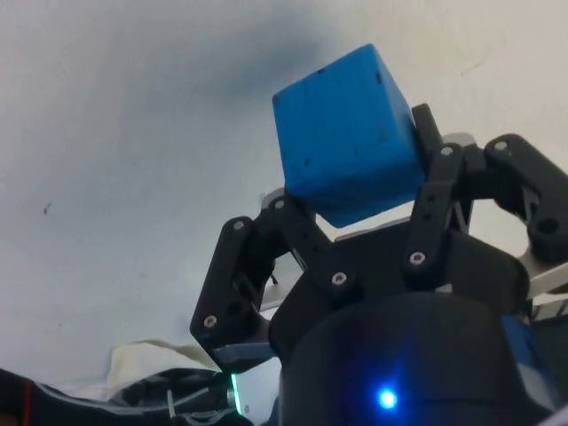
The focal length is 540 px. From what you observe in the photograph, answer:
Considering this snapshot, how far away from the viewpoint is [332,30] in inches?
11.35

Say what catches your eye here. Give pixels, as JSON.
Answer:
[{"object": "block", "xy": [347, 135]}]

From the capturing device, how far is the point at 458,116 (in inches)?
14.37

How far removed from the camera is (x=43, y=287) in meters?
0.482

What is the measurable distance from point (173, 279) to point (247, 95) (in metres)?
0.240

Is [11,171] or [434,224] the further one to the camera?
[11,171]

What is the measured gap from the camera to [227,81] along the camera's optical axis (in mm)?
308

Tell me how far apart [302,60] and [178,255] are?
0.229 meters

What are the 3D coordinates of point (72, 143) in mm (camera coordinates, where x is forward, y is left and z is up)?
(332, 130, 48)

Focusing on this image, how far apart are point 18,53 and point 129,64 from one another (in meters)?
0.053

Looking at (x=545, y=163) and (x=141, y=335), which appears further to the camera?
(x=141, y=335)

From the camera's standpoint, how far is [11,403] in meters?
0.944

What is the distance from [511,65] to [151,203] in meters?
0.259

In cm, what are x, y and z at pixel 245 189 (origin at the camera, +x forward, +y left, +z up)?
(40.0, 3.0, 2.5)

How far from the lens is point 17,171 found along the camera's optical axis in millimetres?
348

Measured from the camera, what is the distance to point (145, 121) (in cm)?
32.5

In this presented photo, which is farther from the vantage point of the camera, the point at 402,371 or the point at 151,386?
the point at 151,386

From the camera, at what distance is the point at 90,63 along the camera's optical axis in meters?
0.284
